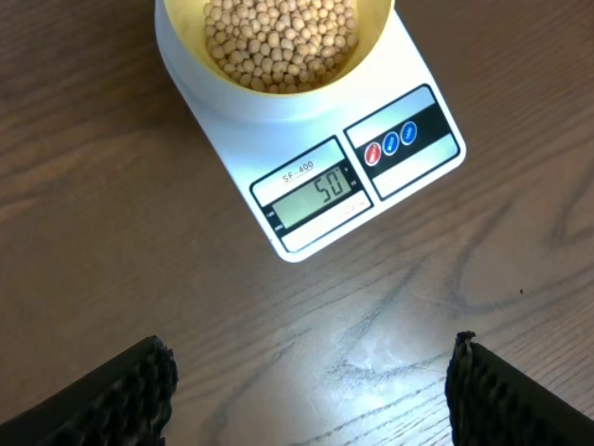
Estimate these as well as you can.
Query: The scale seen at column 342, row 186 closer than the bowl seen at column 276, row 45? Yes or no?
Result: No
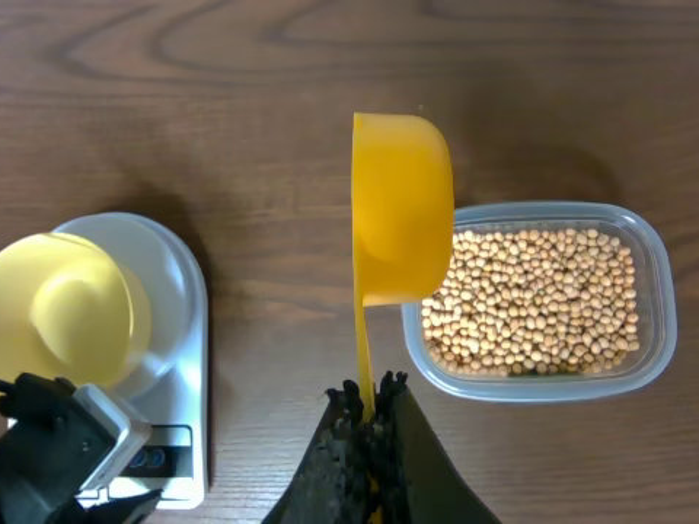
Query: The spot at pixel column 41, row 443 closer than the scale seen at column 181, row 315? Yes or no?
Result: Yes
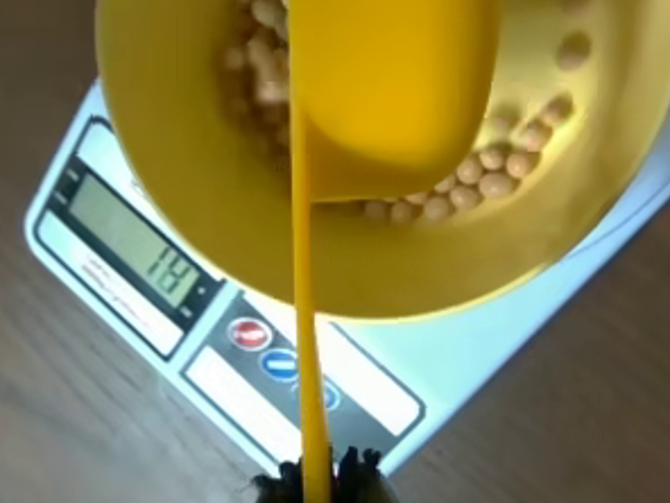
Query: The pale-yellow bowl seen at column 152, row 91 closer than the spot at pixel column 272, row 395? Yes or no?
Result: Yes
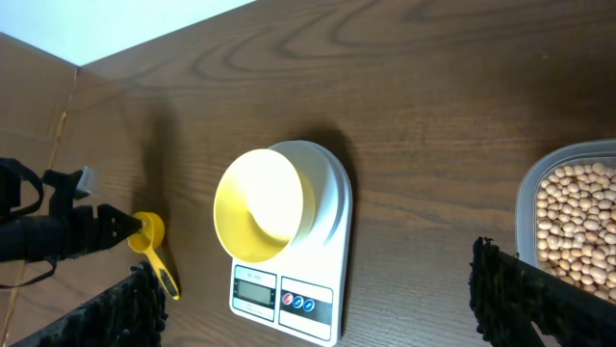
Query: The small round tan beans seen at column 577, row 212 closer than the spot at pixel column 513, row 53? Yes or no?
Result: Yes
